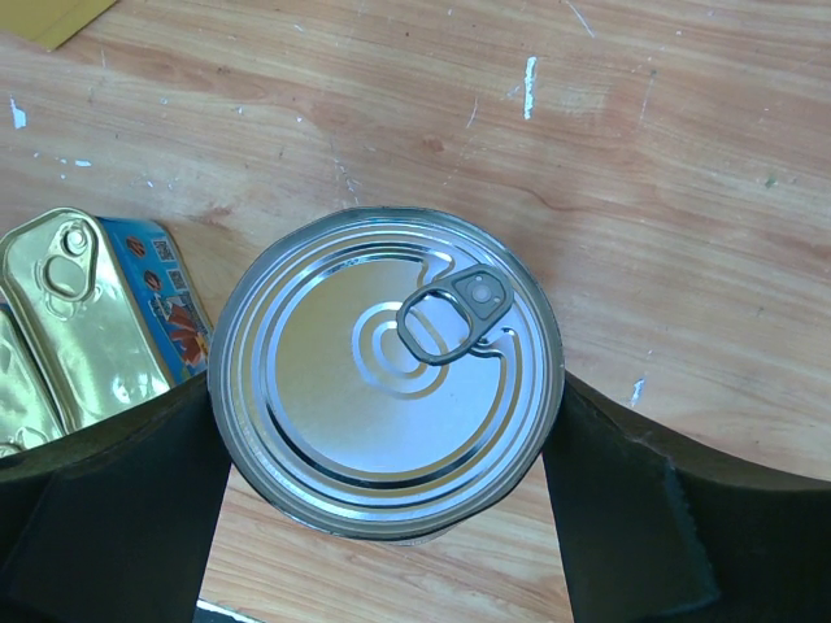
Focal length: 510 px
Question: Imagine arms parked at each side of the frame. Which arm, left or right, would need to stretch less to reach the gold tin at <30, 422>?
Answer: Left

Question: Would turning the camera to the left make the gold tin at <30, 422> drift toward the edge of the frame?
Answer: No

